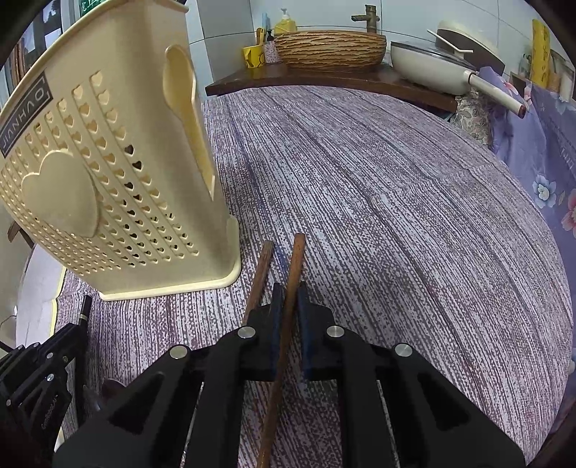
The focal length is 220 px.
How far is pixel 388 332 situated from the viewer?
10.8 cm

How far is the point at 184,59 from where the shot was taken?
67mm

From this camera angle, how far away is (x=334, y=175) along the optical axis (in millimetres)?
198

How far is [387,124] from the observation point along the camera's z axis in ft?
0.873

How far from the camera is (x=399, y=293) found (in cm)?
12.2

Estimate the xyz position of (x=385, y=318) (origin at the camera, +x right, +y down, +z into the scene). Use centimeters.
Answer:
(5.7, 5.0, 11.4)

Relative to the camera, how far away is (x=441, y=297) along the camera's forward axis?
115mm

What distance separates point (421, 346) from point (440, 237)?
0.285ft

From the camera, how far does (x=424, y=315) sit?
4.34 inches

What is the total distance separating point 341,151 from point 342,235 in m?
0.116

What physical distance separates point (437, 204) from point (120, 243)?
0.235m

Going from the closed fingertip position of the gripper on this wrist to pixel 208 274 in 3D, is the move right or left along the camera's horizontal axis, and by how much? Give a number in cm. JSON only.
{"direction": "left", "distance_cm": 5.0}

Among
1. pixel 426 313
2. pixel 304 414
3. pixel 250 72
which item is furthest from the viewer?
pixel 250 72

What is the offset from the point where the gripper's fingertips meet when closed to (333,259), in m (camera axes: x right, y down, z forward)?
(0.029, -0.019, 0.013)

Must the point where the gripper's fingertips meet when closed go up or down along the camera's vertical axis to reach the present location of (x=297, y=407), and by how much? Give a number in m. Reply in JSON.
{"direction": "down", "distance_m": 0.053}

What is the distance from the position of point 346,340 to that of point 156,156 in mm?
94

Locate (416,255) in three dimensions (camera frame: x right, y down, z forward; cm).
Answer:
(9.0, 1.6, 13.7)

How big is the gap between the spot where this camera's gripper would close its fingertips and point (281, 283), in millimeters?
9

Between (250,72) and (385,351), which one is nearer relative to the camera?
(385,351)

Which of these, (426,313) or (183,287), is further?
(183,287)

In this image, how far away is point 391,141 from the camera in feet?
0.770

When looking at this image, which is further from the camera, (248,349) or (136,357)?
(136,357)

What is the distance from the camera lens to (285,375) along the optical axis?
0.327 ft

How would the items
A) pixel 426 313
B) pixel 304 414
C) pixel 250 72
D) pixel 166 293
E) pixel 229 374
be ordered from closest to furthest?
1. pixel 229 374
2. pixel 304 414
3. pixel 426 313
4. pixel 166 293
5. pixel 250 72

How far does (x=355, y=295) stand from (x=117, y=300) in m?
0.175

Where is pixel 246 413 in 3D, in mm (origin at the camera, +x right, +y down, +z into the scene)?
(-22, 95, 86)

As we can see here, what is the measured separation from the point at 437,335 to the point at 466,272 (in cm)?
5.7
